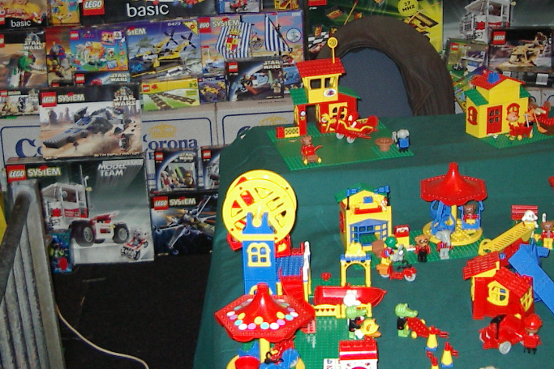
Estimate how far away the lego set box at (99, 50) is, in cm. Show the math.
Edge pixels: (69, 50), (127, 50)
True size ≈ 20.4 cm
Apparent size = 127 − 69 = 58 px
Focal length ≈ 910 px
Depth = focal length × true size / apparent size = 910 × 20.4 / 58 = 320.1 cm
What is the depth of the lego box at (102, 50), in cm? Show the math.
Edge pixels: (69, 50), (127, 50)
True size ≈ 20.4 cm
Apparent size = 127 − 69 = 58 px
Depth = focal length × true size / apparent size = 910 × 20.4 / 58 = 320.1 cm
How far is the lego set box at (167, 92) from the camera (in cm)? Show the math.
Edge pixels: (142, 97), (198, 92)
True size ≈ 19.9 cm
Apparent size = √((198 − 142)² + (97 − 92)²) = 56 px
Depth = focal length × true size / apparent size = 910 × 19.9 / 56 = 323.4 cm
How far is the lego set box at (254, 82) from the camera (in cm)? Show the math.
Edge pixels: (226, 79), (283, 79)
True size ≈ 19.8 cm
Apparent size = 283 − 226 = 57 px
Depth = focal length × true size / apparent size = 910 × 19.8 / 57 = 316.1 cm
